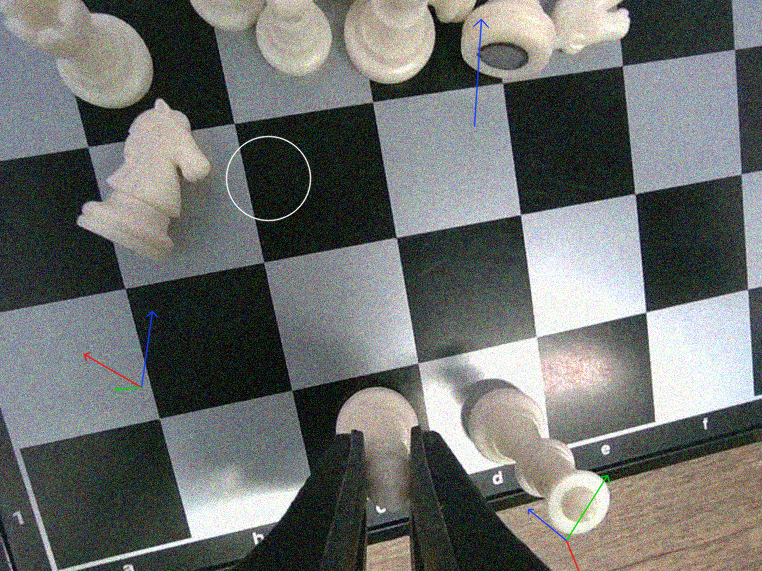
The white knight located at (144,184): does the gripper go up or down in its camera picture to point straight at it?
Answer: Up.
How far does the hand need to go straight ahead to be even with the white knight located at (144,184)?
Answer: 2.1 centimeters.
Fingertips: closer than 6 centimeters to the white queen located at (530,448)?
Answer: Yes.
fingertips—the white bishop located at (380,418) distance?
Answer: 1.4 centimeters.
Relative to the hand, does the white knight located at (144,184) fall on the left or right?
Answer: Left.
